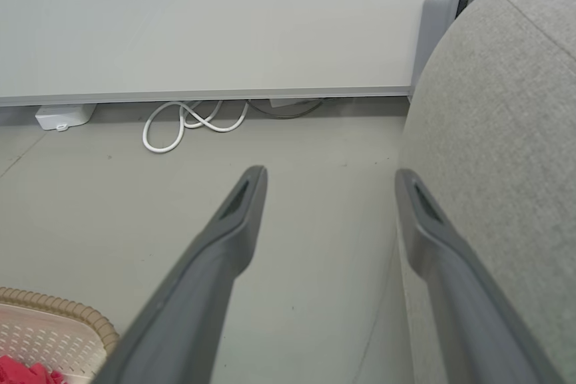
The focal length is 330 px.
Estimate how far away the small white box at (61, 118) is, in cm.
61.6
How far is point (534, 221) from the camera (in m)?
0.11
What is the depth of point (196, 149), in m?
0.60
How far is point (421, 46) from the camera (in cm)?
53.9
